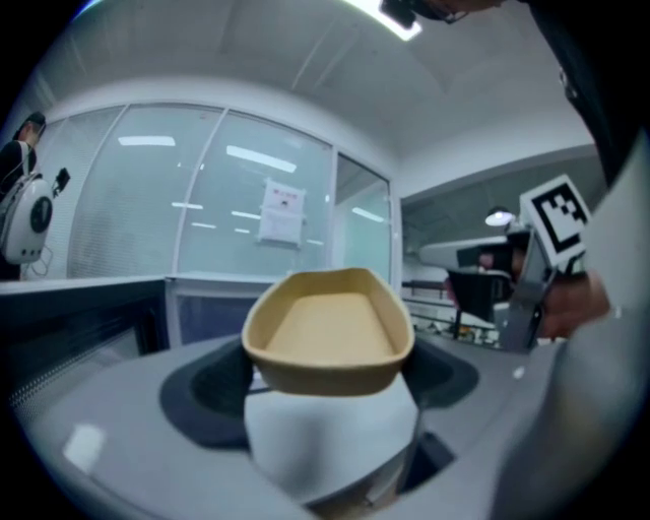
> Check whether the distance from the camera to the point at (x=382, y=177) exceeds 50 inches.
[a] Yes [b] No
a
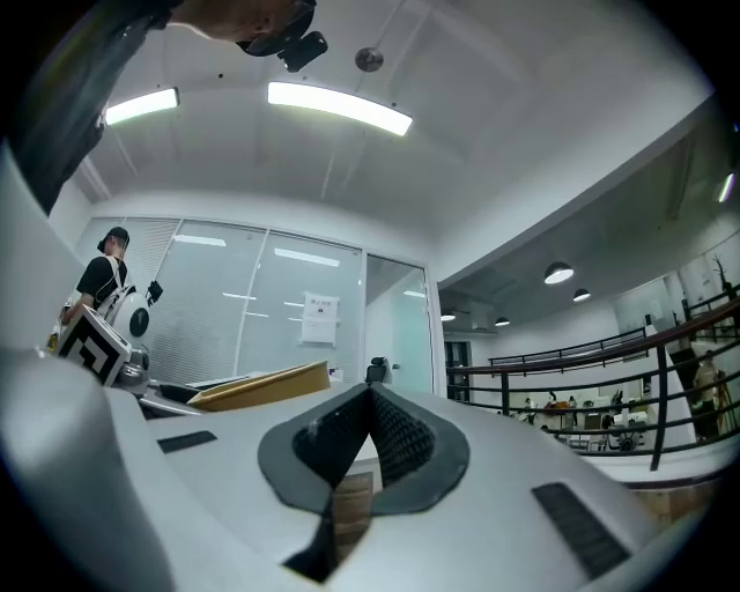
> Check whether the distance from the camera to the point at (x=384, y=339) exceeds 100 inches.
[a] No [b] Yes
a
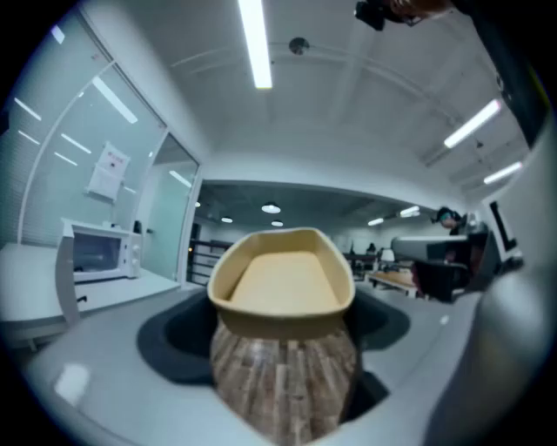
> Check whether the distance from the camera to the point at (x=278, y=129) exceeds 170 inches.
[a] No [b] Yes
a
